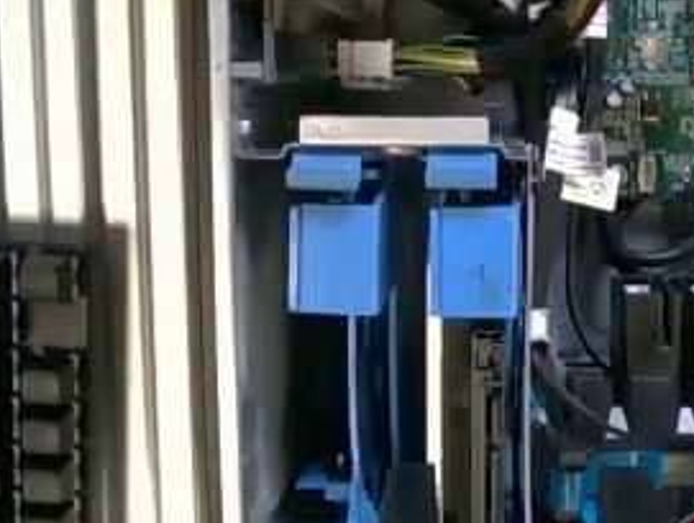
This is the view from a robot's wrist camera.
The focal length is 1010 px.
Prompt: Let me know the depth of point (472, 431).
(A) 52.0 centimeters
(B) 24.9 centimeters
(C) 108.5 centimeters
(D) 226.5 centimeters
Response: B

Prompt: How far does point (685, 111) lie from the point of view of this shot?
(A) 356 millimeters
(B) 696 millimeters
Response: A

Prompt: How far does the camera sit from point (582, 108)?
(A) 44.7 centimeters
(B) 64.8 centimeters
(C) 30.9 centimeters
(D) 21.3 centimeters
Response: C

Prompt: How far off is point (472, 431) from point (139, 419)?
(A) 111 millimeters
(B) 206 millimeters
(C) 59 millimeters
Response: B

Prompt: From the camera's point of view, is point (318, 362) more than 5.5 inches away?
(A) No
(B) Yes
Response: B

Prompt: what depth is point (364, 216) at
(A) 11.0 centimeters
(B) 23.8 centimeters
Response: B

